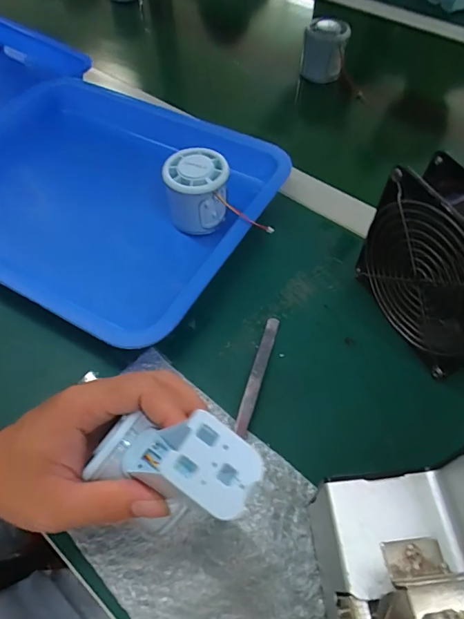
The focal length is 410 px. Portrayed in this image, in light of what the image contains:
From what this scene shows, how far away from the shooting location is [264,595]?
0.778 feet

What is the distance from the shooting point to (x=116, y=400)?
225 mm

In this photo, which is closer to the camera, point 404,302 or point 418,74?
point 404,302

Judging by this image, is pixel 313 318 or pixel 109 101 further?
pixel 109 101

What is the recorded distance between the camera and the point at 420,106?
1.186 m

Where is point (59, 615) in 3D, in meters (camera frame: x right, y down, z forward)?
(-0.155, 0.276, 0.372)

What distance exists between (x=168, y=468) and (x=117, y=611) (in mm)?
160

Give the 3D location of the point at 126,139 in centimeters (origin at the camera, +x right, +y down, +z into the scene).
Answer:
(-12.5, -20.1, 48.9)

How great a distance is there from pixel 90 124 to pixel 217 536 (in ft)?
1.531

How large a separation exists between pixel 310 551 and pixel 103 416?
0.148m

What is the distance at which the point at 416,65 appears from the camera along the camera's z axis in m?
1.065

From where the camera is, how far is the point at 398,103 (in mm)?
1167

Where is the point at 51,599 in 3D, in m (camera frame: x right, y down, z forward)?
(-0.168, 0.270, 0.386)

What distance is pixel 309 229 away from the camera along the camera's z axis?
0.387 m

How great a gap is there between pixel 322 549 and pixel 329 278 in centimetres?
20.9

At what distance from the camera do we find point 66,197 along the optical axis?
2.023ft

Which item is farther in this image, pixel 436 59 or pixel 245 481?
pixel 436 59

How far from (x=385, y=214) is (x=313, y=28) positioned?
14.05 inches

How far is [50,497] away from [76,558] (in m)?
0.073

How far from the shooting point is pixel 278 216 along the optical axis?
0.376 metres

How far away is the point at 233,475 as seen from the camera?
14.3 centimetres

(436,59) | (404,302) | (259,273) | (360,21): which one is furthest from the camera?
(436,59)

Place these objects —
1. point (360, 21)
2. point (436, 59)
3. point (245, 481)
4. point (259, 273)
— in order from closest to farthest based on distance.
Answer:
point (245, 481) → point (259, 273) → point (360, 21) → point (436, 59)
